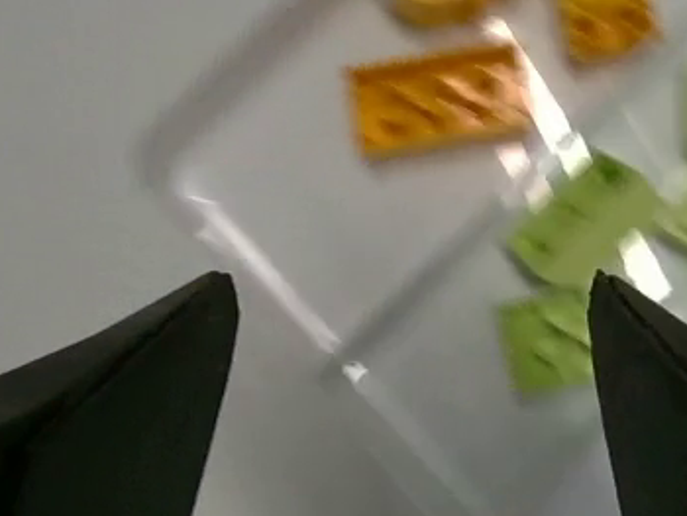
So how far away from us is the point at (201, 10) in this picture?
(A) 62.6 centimetres
(B) 15.8 centimetres
(C) 31.4 centimetres
Answer: C
From the point at (597, 336), how far is the point at (395, 450)?
(A) 15.9 centimetres
(B) 30.2 centimetres
Answer: A
Tell me which of the point at (597, 336) and the point at (560, 383) is more distant from the lens.
(A) the point at (560, 383)
(B) the point at (597, 336)
Answer: A
Please compute the straight-line distance between the point at (301, 295) and the point at (201, 10).
(A) 6.3 centimetres
(B) 12.2 centimetres
Answer: B
What's the z-distance of the point at (444, 138) from the camera?
(A) 27.0 centimetres
(B) 50.4 centimetres
(C) 94.2 centimetres
Answer: A
What distance separates the point at (395, 450) from the camera?
(A) 28.9 centimetres
(B) 11.9 centimetres
(C) 45.1 centimetres
(D) 18.6 centimetres
Answer: A
Is the point at (619, 146) more than 10 centimetres from where the picture was taken?
(A) Yes
(B) No
Answer: A
